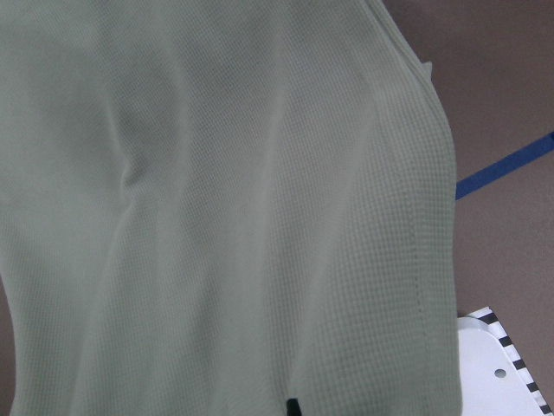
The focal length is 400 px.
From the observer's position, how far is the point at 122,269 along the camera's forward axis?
10.39 inches

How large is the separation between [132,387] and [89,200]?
131 mm

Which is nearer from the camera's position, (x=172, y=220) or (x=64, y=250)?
(x=172, y=220)

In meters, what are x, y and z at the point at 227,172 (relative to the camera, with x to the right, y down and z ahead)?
(-0.031, -0.021, 0.248)

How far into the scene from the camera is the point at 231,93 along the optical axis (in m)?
0.24

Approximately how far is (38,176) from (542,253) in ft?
1.16

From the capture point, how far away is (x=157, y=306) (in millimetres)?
257

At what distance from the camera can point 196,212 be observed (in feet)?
0.84

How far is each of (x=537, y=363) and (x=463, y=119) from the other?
0.17 metres

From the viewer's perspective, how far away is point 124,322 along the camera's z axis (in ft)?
0.84

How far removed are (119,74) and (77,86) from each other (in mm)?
35

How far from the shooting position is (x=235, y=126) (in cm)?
24.3

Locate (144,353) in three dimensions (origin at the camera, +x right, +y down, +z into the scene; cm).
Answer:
(-8.4, 9.2, 25.2)

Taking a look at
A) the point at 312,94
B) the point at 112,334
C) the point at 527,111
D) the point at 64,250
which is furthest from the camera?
the point at 64,250

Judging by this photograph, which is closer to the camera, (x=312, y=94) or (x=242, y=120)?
(x=312, y=94)

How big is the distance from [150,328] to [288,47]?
190 millimetres

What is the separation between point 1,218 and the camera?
30.2 centimetres

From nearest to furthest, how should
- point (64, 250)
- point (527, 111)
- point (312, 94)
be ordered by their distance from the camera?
point (312, 94)
point (527, 111)
point (64, 250)

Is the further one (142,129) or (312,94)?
(142,129)

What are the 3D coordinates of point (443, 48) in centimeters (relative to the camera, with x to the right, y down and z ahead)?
(9.8, -9.3, 23.7)

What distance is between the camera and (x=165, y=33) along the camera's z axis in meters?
0.25

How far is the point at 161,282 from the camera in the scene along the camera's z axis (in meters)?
0.26

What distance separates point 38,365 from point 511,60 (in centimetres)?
34.9
